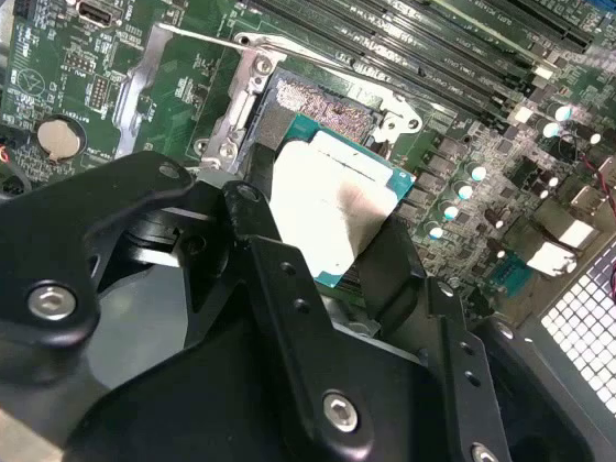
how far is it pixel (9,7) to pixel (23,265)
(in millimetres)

198 mm

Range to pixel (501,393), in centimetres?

10.9 cm

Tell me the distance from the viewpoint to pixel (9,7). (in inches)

7.7 in

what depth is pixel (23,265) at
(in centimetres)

6.4 cm

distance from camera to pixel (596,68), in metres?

0.222 m

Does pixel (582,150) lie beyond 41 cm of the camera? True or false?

false

